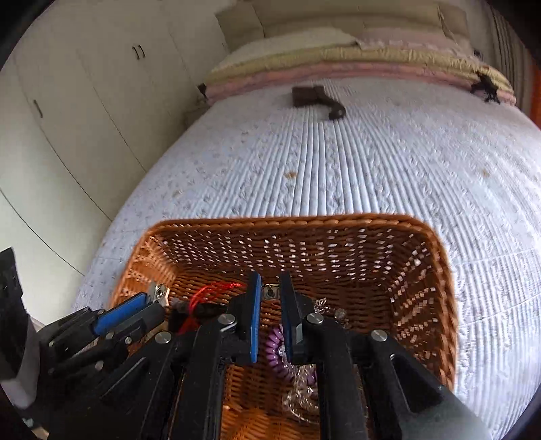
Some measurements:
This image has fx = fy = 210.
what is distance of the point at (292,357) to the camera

6.9 cm.

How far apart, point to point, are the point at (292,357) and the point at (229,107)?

82.6 cm.

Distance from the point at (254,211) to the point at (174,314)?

17.1 cm.

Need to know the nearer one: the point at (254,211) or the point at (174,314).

The point at (174,314).

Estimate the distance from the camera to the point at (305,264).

17.4 cm.

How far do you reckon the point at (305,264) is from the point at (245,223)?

6.1 cm.

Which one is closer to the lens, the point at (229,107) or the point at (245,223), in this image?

The point at (245,223).

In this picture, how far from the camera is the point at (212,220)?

18.8 cm.

